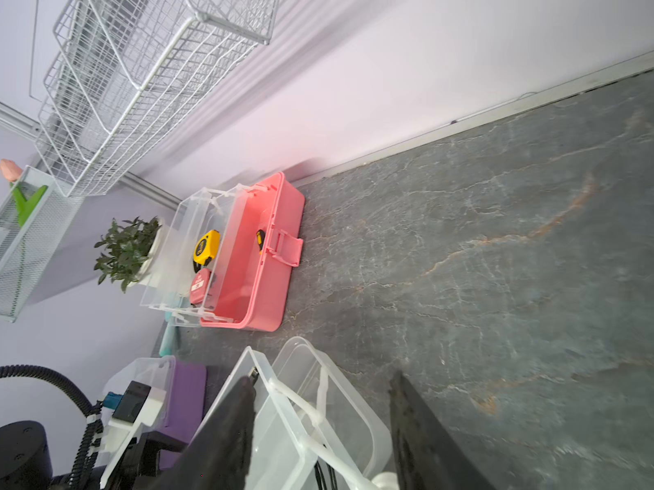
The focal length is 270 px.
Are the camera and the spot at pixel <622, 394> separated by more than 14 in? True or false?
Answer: False
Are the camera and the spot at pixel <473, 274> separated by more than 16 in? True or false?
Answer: False
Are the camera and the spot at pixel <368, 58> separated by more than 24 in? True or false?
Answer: False
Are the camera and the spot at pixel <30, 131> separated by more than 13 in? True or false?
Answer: True
